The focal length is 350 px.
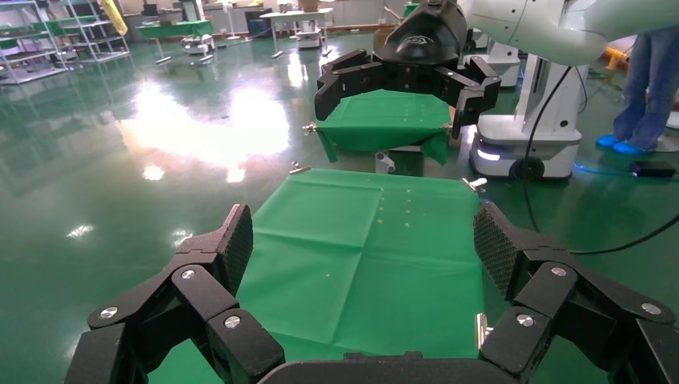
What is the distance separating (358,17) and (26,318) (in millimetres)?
7064

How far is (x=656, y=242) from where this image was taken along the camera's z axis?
1755 mm

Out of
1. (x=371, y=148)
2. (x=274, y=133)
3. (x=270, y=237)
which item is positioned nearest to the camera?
(x=270, y=237)

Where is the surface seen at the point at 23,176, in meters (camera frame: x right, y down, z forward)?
(-2.505, -0.158, 2.731)

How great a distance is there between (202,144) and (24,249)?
5.026 ft

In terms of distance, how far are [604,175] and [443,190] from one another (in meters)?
1.942

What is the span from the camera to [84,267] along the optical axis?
187.8 centimetres

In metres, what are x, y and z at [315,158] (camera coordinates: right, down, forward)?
(-0.213, -0.323, 2.942)

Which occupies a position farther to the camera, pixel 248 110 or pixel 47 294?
pixel 248 110

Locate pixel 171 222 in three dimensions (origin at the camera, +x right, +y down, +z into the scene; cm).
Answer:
(-107.6, 17.0, 221.5)

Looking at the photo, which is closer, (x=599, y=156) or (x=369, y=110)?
(x=369, y=110)

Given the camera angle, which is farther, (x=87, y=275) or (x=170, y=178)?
(x=170, y=178)

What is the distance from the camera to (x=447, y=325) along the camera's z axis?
673mm

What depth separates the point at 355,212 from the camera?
38.95 inches

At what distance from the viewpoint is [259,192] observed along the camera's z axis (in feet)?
8.205

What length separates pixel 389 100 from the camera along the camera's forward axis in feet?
6.229

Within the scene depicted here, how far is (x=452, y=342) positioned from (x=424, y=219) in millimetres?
383

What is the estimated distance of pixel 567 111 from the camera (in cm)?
205.4

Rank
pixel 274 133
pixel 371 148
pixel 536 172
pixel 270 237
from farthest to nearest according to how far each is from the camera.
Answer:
pixel 274 133 > pixel 536 172 > pixel 371 148 > pixel 270 237

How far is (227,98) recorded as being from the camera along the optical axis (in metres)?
4.297

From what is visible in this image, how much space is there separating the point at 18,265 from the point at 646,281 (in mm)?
3149

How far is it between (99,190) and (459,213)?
261.9cm

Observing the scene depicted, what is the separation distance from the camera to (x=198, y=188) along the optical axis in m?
2.556
